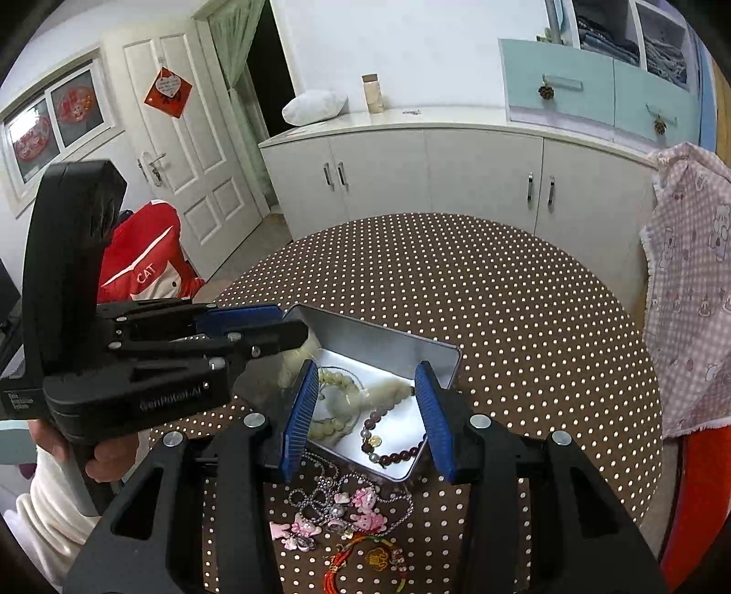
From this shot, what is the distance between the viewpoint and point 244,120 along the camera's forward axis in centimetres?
176.7

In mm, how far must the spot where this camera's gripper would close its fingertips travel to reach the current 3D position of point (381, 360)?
102

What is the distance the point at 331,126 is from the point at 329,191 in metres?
0.279

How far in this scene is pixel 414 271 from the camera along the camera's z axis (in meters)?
0.336

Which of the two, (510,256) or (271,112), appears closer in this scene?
(510,256)

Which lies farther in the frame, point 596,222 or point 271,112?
point 271,112

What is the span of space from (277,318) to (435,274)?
0.669ft

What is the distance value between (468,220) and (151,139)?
1.791 meters

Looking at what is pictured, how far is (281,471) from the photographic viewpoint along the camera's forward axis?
0.204 ft

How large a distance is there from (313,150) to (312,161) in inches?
1.98

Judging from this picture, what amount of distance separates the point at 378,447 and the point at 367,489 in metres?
0.036

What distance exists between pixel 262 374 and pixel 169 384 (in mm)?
119

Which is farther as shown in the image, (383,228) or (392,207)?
(392,207)

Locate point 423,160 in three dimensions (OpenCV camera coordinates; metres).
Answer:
(0.190, -0.448, 0.829)

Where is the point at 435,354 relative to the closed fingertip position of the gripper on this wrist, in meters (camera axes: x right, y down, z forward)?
(0.046, 0.002, 0.055)

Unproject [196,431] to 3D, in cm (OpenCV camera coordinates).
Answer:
(-17.0, 13.5, 22.4)

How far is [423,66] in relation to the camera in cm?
92.1

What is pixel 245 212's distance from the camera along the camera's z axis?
2036 millimetres

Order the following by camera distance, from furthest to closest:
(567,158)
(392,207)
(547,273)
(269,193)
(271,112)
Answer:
(269,193)
(271,112)
(392,207)
(567,158)
(547,273)

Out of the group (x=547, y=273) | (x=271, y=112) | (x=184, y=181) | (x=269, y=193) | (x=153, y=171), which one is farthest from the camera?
(x=269, y=193)

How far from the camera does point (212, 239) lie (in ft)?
5.777

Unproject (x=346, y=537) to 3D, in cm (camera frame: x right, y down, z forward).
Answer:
(-1.4, 16.9, 14.6)

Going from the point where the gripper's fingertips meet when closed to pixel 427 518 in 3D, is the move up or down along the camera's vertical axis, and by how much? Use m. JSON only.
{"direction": "down", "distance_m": 0.116}

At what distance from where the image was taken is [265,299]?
352 millimetres

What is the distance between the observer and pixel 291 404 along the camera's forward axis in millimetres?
87

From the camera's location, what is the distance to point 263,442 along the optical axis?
7.0cm

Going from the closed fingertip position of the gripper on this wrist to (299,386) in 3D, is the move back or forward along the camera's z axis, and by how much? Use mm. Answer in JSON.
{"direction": "back", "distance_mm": 31}
